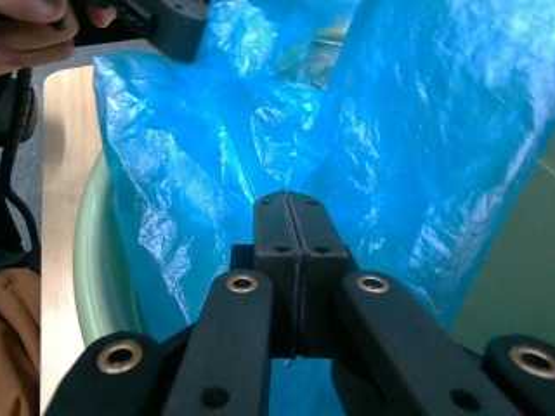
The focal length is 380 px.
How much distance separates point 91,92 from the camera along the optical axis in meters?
0.454

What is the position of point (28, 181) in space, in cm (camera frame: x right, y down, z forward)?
(-74.8, -8.1, 107.1)

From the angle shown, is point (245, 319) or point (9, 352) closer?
point (245, 319)

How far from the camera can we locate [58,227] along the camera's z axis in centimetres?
33.7

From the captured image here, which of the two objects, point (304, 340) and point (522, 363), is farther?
point (304, 340)

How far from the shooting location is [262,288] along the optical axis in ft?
0.228

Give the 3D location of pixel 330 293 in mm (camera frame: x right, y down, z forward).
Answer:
(11, 18, 79)

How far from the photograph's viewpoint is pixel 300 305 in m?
0.080

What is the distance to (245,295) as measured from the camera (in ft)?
0.223

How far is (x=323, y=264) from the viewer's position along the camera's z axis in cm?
7.8

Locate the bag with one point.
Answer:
(418, 130)

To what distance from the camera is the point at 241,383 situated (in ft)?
0.161

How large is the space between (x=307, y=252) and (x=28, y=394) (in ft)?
1.009

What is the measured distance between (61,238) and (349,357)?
0.336m

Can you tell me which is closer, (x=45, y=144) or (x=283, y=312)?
(x=283, y=312)

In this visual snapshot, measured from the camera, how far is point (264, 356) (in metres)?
0.054

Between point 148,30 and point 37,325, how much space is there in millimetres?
288

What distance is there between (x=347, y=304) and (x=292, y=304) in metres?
0.015
